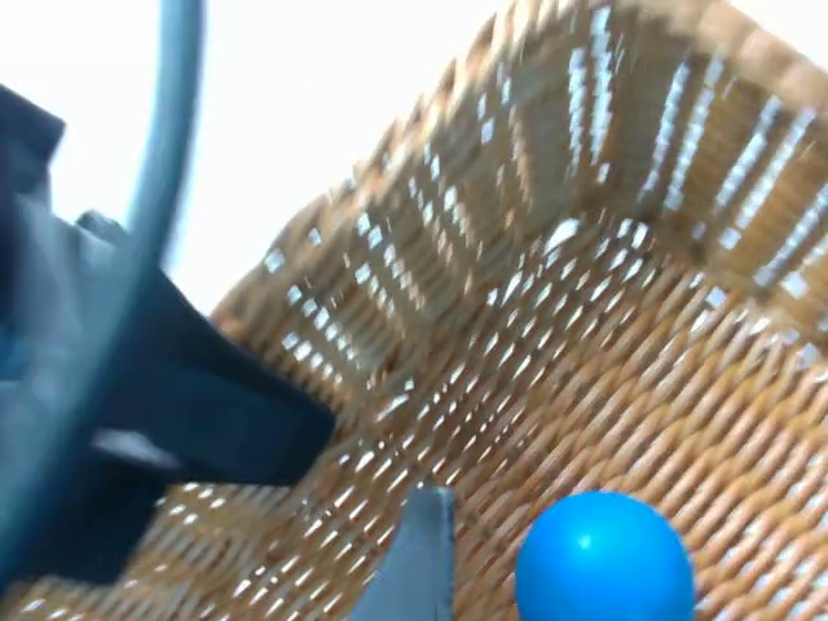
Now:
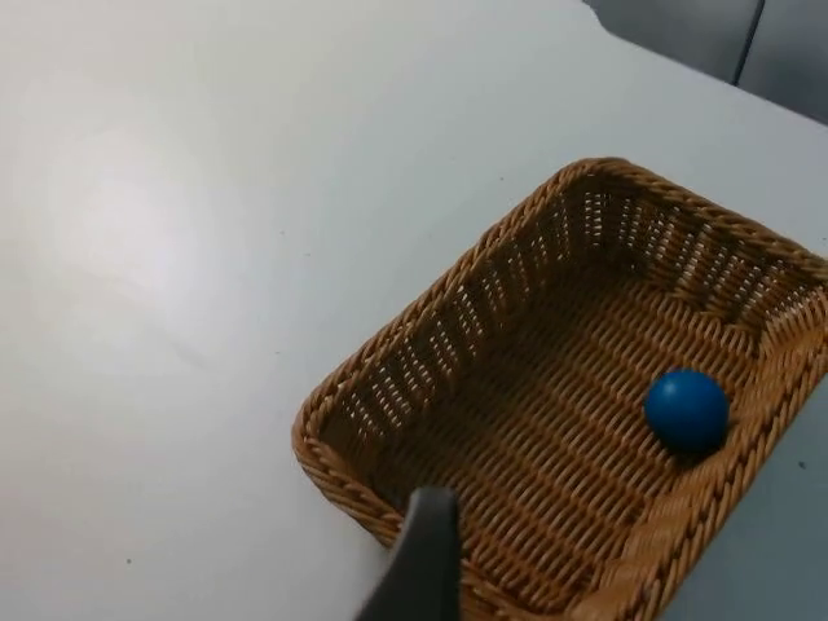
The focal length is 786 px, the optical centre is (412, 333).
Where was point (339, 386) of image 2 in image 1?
out of view
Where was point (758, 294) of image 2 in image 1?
out of view
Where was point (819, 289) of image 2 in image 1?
out of view
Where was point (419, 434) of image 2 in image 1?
out of view
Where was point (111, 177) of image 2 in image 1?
out of view
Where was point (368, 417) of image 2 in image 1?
out of view
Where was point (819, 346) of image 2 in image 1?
out of view
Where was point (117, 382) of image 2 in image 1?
out of view
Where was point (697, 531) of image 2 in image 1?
out of view
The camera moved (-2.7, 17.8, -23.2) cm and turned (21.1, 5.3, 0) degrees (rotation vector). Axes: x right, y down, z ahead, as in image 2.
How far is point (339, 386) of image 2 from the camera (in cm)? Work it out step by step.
Match in image 1: out of view, so can't triangulate
Depth ≈ 42.0 cm
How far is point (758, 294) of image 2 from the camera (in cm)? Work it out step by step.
Match in image 1: out of view, so can't triangulate
Depth ≈ 48.9 cm
